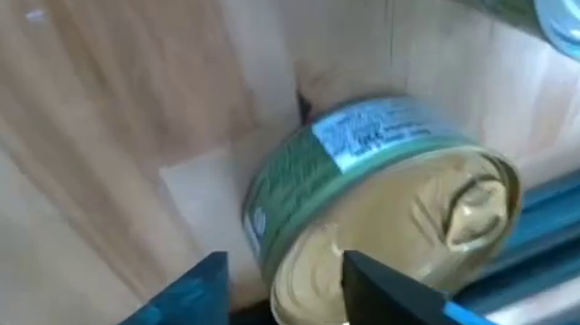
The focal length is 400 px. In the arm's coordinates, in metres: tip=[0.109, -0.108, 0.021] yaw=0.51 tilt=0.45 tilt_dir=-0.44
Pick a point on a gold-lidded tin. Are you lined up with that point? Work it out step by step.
Gold-lidded tin: pixel (381, 211)
Going straight down, the gripper lands at: (279, 239)
Error right in the picture ~ 0.030 m
Error up in the picture ~ 0.005 m
Picture right, in the arm's axes = (cos(yaw), sin(yaw)) = (cos(0.51), sin(0.51)) = (0.873, 0.488)
Picture up, in the arm's axes = (-sin(yaw), cos(yaw)) = (-0.488, 0.873)
Move = error right * picture right + error up * picture up = 0.030 * (0.873, 0.488) + 0.005 * (-0.488, 0.873) = (0.024, 0.019) m
Target = tip + move = (0.109, -0.108) + (0.024, 0.019) = (0.133, -0.089) m
Distance to move = sqrt(0.024**2 + 0.019**2) = 0.031 m
Lined up (within 0.02 m)? 0.031 >= 0.02, so no
